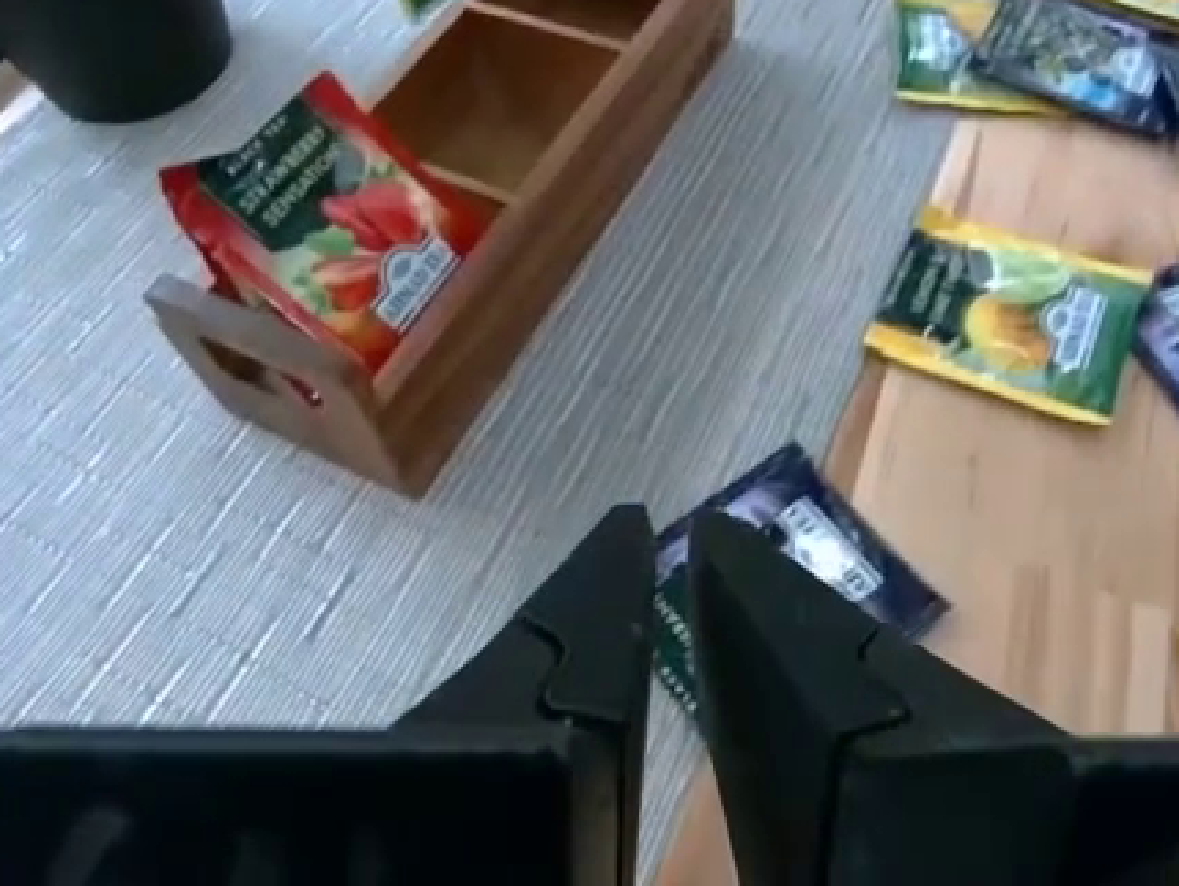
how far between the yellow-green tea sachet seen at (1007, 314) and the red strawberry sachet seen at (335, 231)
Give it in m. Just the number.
0.213
